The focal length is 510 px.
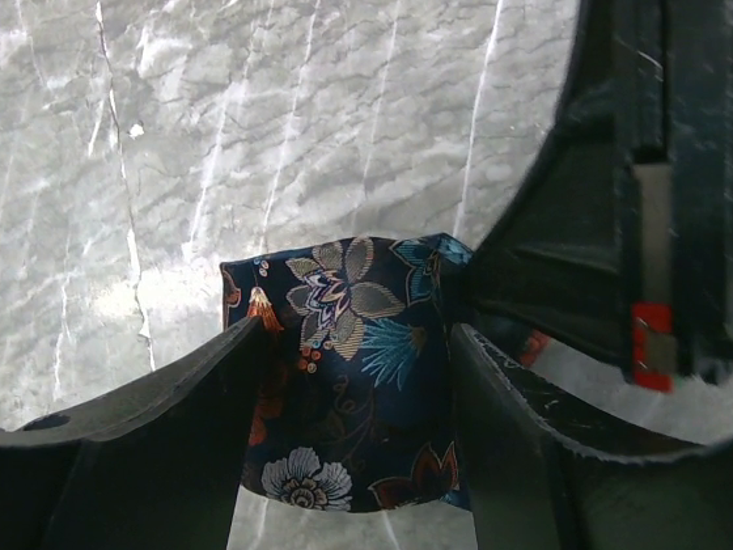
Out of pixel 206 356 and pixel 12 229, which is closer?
pixel 206 356

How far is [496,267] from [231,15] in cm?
15.5

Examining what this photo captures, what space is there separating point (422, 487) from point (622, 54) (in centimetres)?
11.3

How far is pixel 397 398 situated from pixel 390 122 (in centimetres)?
12.1

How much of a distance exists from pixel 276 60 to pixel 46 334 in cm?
14.9

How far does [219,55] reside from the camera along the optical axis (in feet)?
0.71

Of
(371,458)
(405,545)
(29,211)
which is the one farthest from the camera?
(29,211)

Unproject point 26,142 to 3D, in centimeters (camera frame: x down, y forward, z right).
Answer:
(-5.7, 22.2, -14.7)

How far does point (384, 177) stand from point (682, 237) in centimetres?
12.6

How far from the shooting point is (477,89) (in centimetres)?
20.6

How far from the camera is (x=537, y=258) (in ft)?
0.51

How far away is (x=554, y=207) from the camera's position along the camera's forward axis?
147mm

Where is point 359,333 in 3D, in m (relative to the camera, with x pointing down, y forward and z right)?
(0.015, 0.135, -0.002)

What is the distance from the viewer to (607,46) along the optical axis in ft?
0.38

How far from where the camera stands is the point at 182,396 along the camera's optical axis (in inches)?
3.57

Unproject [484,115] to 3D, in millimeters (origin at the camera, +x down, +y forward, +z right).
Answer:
(-64, 205, 48)

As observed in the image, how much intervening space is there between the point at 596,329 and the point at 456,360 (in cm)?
4.0

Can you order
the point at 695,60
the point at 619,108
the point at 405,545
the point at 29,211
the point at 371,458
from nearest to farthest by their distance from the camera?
1. the point at 695,60
2. the point at 619,108
3. the point at 371,458
4. the point at 405,545
5. the point at 29,211

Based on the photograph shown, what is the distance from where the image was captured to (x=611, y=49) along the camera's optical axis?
11.7 cm

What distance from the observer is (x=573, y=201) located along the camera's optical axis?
0.464ft

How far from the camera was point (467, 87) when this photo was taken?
206 mm

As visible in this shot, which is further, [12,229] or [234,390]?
[12,229]

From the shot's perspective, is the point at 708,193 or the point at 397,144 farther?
the point at 397,144
